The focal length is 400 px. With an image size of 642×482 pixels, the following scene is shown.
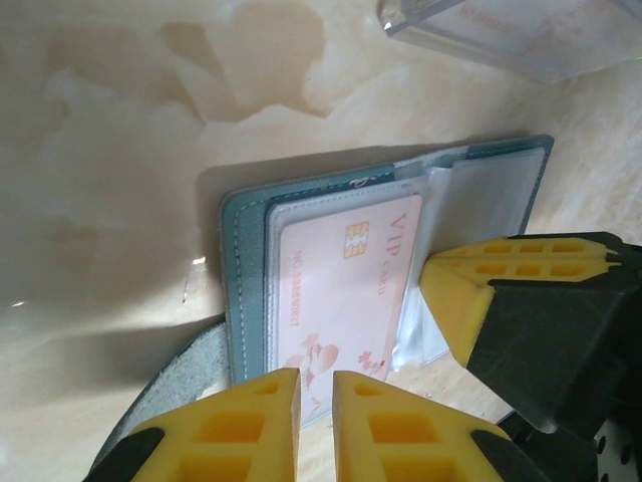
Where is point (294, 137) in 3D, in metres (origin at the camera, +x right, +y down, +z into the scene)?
(-0.005, -0.029, 0.105)

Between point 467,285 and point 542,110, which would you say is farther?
point 542,110

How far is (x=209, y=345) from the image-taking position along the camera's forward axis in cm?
11.6

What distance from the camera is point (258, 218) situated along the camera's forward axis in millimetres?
104

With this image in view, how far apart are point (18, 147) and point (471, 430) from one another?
0.310 ft

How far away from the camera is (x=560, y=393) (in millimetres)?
126

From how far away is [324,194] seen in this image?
11.4 cm

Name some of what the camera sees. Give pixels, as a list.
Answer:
- clear plastic box (522, 36)

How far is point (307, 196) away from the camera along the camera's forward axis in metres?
0.110

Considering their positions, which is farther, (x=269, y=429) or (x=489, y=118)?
(x=489, y=118)

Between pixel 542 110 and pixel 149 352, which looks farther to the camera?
pixel 542 110

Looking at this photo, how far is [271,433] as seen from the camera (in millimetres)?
64

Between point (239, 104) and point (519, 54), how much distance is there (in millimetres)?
115

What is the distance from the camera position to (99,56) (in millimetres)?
73

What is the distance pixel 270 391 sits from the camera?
82 mm

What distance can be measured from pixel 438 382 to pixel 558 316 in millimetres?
132

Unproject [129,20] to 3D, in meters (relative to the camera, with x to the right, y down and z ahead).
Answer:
(-0.035, -0.042, 0.073)

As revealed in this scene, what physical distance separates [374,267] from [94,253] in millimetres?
88
